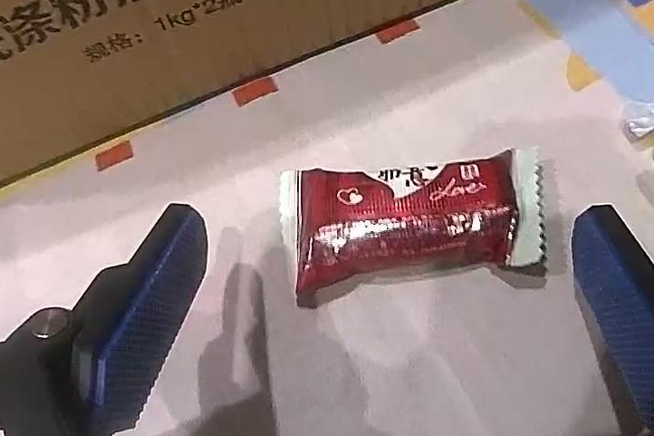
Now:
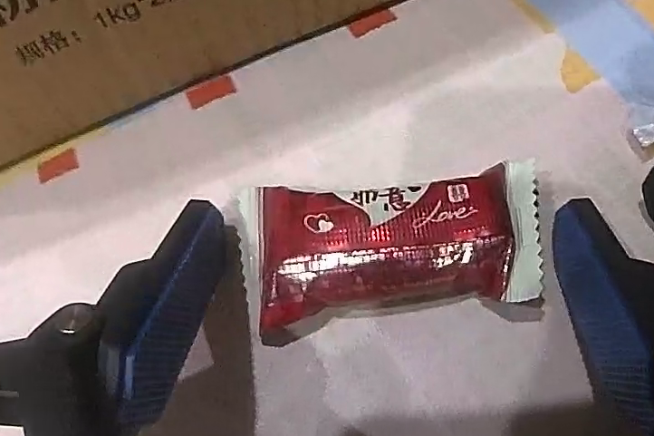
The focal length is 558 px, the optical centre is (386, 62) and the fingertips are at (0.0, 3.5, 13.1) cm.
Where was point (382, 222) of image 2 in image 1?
[404, 195]
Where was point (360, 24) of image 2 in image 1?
[387, 33]
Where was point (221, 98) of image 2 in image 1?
[263, 96]
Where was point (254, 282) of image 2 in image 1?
[292, 249]
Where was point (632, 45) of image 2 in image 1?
[631, 49]
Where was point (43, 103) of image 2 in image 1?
[106, 98]
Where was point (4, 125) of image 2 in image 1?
[69, 117]
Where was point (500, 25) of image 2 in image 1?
[510, 33]
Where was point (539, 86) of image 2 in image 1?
[545, 85]
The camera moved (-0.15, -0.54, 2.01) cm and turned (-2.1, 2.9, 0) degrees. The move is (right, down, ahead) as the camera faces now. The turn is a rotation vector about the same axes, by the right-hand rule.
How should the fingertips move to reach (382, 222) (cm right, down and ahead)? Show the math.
Same point in image 1: (404, 195)
Lens distortion: small
Without the rotation = (404, 195) rotated by (2.1, -2.9, 0) degrees = (376, 174)
Disparity in y = 174 − 222 = -48 px
Pixels from centre = 174 − 62 = 112 px
Depth = (focal length × move down − pixels from centre × move ahead) ÷ disparity = (558 × (-0.54) − 112 × 2.01) ÷ (-48) = (-301.32 − 225.12) ÷ (-48) = -526.44 ÷ (-48) = 11.0 cm
Right of the camera = (x − centre x) × depth ÷ focal length = (382 − 386) × 11.0 ÷ 558 = -0.1 cm
Down from the camera = (y − centre y) × depth ÷ focal length = (222 − 62) × 11.0 ÷ 558 = 3.2 cm
From the fingertips = (right, down, depth) − fingertips = (-0.1, 3.2, 11.0) − (0.0, 3.5, 13.1) = (-0.1, -0.3, -2.1) cm
Would closing now pinch that exact spot? yes
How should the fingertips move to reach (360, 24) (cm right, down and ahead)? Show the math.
Same point in image 1: (387, 33)
Lens distortion: small
Without the rotation = (387, 33) rotated by (2.1, -2.9, 0) degrees = (359, 12)
Disparity in y = 12 − 24 = -12 px
Pixels from centre = 12 − 62 = -50 px
Depth = (focal length × move down − pixels from centre × move ahead) ÷ disparity = (558 × (-0.54) − (-50) × 2.01) ÷ (-12) = (-301.32 − (-100.5)) ÷ (-12) = -200.82 ÷ (-12) = 16.7 cm
Right of the camera = (x − centre x) × depth ÷ focal length = (360 − 386) × 16.7 ÷ 558 = -0.8 cm
Down from the camera = (y − centre y) × depth ÷ focal length = (24 − 62) × 16.7 ÷ 558 = -1.1 cm
From the fingertips = (right, down, depth) − fingertips = (-0.8, -1.1, 16.7) − (0.0, 3.5, 13.1) = (-0.8, -4.6, 3.6) cm
Would closing now pinch that exact spot? no
